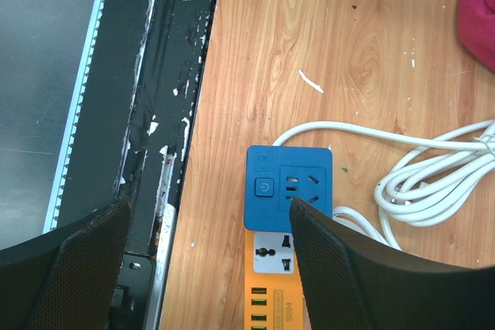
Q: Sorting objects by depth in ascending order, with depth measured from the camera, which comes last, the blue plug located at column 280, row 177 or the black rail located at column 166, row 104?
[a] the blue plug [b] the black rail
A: [b]
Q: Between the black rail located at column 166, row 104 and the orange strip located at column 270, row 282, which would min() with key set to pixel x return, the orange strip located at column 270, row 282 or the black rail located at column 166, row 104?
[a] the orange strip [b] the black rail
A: [b]
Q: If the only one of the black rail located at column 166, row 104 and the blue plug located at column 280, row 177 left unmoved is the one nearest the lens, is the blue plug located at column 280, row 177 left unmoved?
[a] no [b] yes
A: [b]
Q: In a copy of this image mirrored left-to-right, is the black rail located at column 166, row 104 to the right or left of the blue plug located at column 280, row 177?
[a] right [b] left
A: [a]
